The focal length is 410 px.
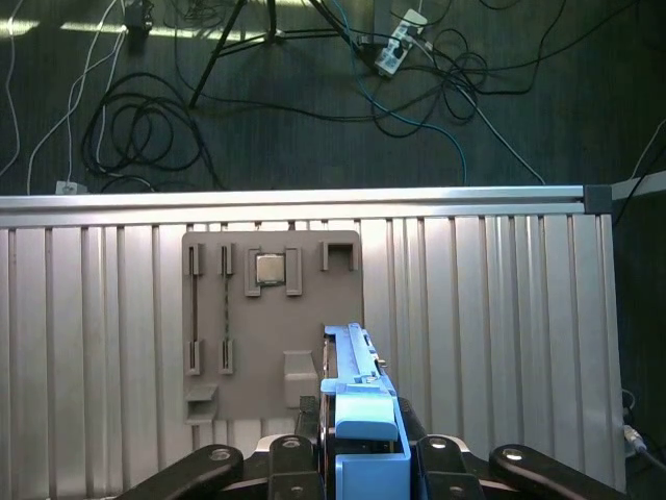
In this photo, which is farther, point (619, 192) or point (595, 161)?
point (595, 161)

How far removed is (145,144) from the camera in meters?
1.306

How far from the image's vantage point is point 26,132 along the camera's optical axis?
1.280m

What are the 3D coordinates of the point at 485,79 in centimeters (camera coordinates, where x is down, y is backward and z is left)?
(-61.4, -142.6, -53.1)

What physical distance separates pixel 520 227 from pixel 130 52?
4.397 ft

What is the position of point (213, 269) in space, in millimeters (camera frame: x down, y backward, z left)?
(15, -472, 137)

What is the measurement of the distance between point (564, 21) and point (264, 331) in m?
1.626

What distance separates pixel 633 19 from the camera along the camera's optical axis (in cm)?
148.5

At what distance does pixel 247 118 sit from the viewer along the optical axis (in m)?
1.337

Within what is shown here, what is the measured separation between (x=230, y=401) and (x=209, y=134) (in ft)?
3.457

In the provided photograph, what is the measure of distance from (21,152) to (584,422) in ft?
5.233

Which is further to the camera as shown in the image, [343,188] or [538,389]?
[343,188]

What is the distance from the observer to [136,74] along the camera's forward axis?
1311 millimetres

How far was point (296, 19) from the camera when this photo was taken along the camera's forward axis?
4.453 feet

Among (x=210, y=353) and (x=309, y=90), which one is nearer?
(x=210, y=353)

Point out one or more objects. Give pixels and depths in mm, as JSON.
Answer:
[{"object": "ribbed metal table", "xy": [500, 314], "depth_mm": 518}, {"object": "disk", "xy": [363, 400], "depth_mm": 124}, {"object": "grey holder plate", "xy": [273, 324], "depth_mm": 481}, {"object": "small square chip", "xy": [269, 269], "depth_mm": 474}]

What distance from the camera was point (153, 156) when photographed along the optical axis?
1.306 m

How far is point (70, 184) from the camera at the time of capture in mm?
1242
